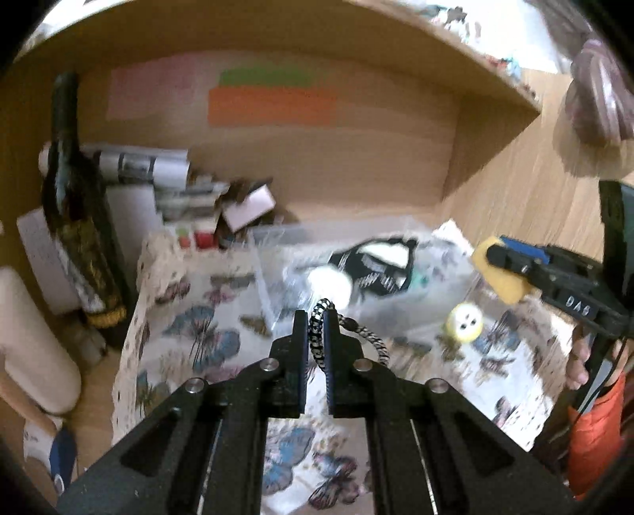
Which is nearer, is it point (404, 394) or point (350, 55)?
point (404, 394)

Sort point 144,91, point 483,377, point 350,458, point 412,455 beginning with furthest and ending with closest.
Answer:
point 144,91
point 483,377
point 350,458
point 412,455

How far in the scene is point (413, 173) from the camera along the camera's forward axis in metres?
0.488

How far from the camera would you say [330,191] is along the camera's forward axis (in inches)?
17.67

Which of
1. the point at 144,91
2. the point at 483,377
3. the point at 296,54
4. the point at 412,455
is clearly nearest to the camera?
the point at 412,455

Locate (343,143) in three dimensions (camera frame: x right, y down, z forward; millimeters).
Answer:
(48, -202, 404)

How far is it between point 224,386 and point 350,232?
309mm

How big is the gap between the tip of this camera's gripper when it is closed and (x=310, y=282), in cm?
14.0

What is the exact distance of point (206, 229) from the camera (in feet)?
0.958

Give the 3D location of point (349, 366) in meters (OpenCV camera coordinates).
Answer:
(0.012, 0.040, 0.081)

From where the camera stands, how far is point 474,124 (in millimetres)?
401

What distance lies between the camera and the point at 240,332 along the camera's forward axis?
0.806ft

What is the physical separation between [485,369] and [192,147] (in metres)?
0.504

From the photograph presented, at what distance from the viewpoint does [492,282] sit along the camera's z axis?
0.171m

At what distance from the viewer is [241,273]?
327 millimetres

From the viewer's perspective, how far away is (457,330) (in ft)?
0.795

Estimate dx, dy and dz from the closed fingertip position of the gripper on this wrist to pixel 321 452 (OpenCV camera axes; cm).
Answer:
(0.4, 11.9, 1.4)

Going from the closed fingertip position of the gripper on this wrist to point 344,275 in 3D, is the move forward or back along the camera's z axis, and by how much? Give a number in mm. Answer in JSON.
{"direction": "forward", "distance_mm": 134}

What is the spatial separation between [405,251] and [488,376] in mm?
204

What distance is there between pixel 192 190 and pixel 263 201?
108mm

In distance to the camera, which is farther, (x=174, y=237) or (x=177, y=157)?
(x=174, y=237)

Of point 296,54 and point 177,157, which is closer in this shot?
point 177,157

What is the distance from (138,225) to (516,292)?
1.286 ft

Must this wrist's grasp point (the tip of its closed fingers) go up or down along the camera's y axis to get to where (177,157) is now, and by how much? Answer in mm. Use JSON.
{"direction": "up", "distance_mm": 140}

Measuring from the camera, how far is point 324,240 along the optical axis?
0.354 m

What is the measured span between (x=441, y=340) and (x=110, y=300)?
1.196 feet

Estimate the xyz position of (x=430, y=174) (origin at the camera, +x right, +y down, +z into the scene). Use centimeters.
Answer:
(26.7, -19.1, 50.3)
